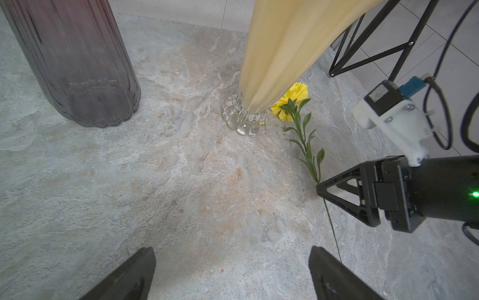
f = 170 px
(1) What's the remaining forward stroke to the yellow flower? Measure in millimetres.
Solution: 283 millimetres
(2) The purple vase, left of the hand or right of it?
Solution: Left
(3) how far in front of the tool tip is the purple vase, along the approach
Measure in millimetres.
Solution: 108 millimetres
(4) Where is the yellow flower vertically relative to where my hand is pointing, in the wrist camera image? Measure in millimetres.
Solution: 40 millimetres up
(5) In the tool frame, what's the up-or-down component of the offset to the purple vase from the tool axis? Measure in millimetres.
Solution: 110 millimetres up
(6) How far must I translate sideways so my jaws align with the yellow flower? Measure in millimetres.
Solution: 125 millimetres right
